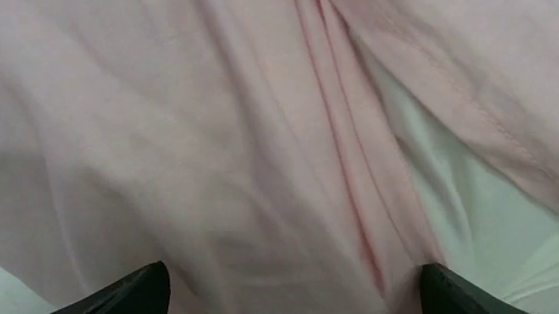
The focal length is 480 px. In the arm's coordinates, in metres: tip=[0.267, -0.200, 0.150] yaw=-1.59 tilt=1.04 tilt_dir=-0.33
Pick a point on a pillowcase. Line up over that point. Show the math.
Pillowcase: pixel (169, 163)
Spot straight below the gripper: (293, 268)
Error right in the picture: about -0.038 m
Error up in the picture: about 0.030 m
Picture right, in the arm's axes = (cos(yaw), sin(yaw)) = (cos(-1.59), sin(-1.59)) = (-0.019, -1.000)
Picture up, in the arm's axes = (-sin(yaw), cos(yaw)) = (1.000, -0.019)
Move = error right * picture right + error up * picture up = -0.038 * (-0.019, -1.000) + 0.030 * (1.000, -0.019) = (0.031, 0.037) m
Goal = tip + move = (0.267, -0.200) + (0.031, 0.037) = (0.298, -0.163) m
Distance to move = sqrt(0.031^2 + 0.037^2) = 0.048 m
Lined up already (within 0.02 m)? 0.048 >= 0.02, so no
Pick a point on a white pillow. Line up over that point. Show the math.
White pillow: pixel (474, 225)
Spot straight below the gripper: (293, 268)
Error right in the picture: about 0.049 m
Error up in the picture: about 0.013 m
Picture right, in the arm's axes = (cos(yaw), sin(yaw)) = (cos(-1.59), sin(-1.59)) = (-0.019, -1.000)
Picture up, in the arm's axes = (-sin(yaw), cos(yaw)) = (1.000, -0.019)
Move = error right * picture right + error up * picture up = 0.049 * (-0.019, -1.000) + 0.013 * (1.000, -0.019) = (0.012, -0.049) m
Goal = tip + move = (0.267, -0.200) + (0.012, -0.049) = (0.279, -0.249) m
Distance to move = sqrt(0.012^2 + (-0.049)^2) = 0.050 m
Lined up already (within 0.02 m)? 0.050 >= 0.02, so no
